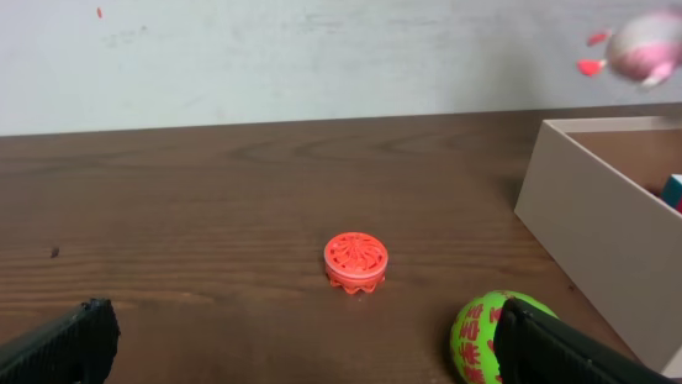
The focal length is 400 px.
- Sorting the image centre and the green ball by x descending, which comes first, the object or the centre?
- the object
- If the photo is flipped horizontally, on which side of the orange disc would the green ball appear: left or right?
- left
